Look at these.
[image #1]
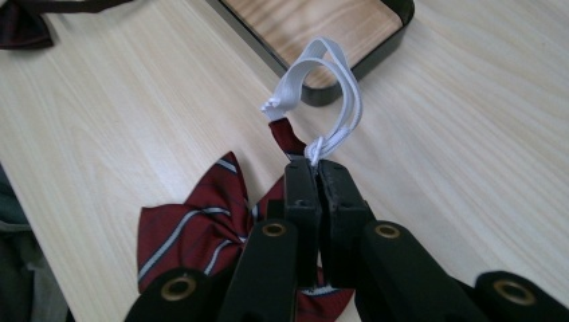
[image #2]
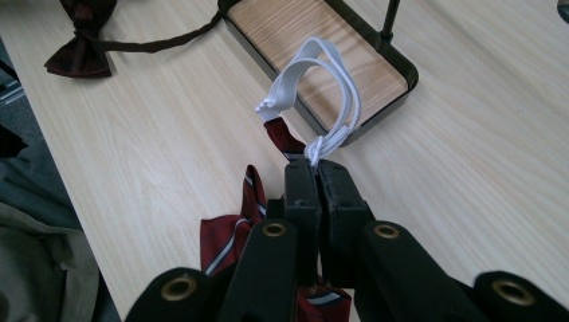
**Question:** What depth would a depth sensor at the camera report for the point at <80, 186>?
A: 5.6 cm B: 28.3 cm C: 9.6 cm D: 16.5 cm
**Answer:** B

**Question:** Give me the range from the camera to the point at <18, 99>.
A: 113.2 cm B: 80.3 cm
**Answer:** A

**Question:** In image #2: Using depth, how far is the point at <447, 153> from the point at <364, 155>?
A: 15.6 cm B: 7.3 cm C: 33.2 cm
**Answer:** B

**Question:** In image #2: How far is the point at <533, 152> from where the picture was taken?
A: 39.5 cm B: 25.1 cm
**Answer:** B

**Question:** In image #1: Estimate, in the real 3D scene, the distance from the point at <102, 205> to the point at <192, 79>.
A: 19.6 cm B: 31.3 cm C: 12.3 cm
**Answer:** C

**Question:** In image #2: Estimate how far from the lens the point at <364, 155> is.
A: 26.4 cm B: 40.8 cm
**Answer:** A

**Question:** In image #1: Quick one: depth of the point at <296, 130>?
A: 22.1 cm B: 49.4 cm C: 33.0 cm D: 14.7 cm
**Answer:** A

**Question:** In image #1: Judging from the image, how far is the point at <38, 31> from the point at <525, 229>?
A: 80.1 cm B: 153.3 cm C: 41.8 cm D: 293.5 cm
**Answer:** C

